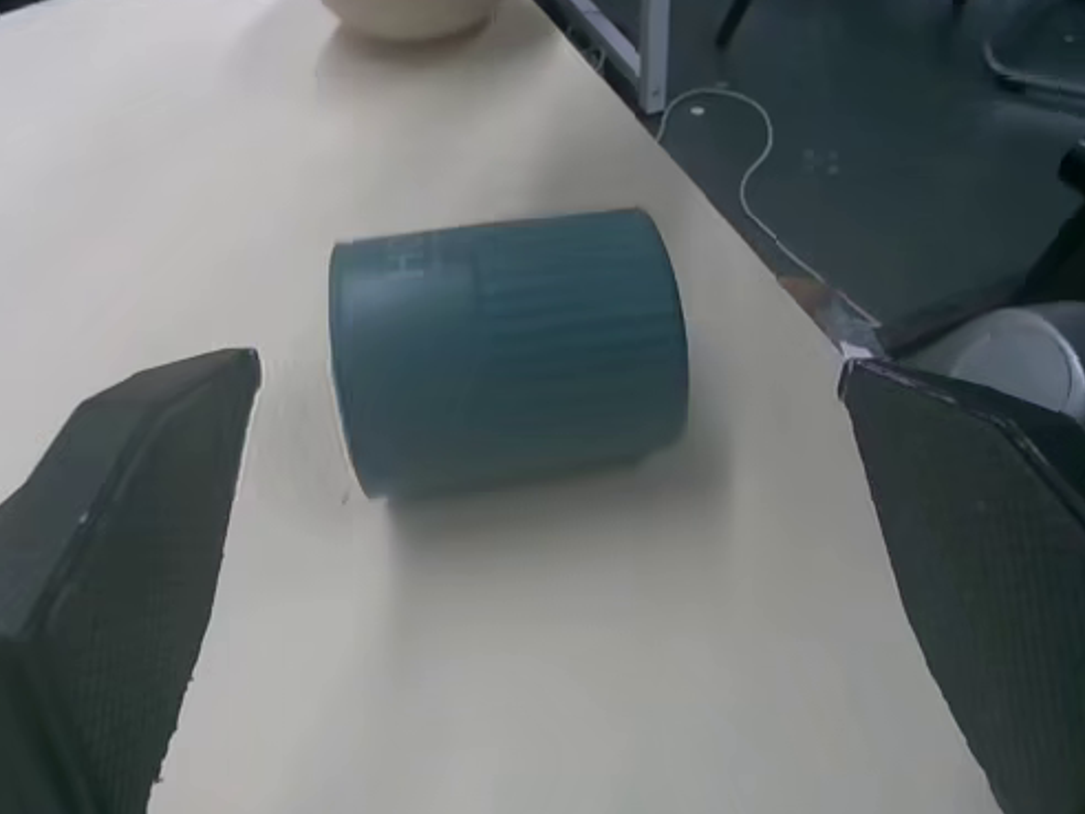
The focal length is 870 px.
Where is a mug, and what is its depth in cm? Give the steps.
Pixel: (508, 349)
Opposite edges: (334, 375), (684, 331)
Size in the image = √((684 - 334)² + (375 - 331)²) = 353 px
Physical size ≈ 9.8 cm
Distance from the camera = focal length × physical size / size in the image = 870 × 9.8 / 353 = 24.2 cm
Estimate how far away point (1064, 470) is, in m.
0.07
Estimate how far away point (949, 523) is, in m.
0.08
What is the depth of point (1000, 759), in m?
0.07
